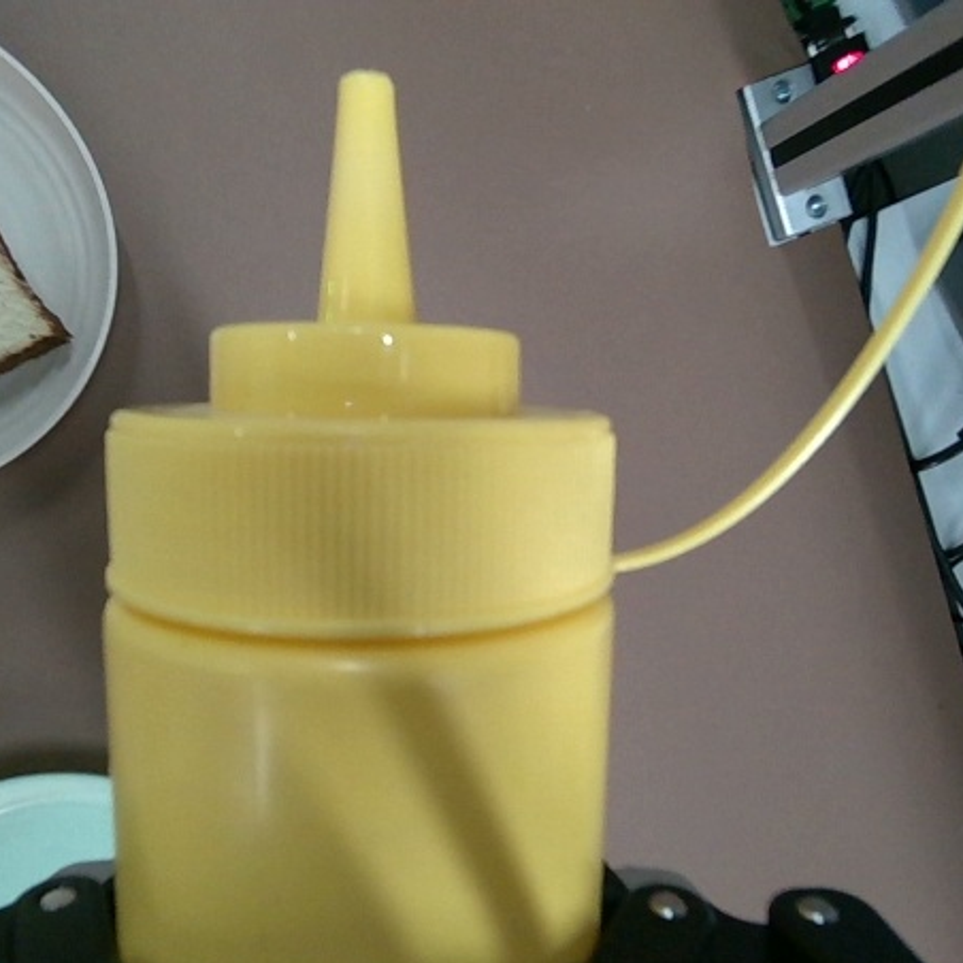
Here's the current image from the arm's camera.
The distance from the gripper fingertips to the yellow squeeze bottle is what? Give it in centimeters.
11.0 cm
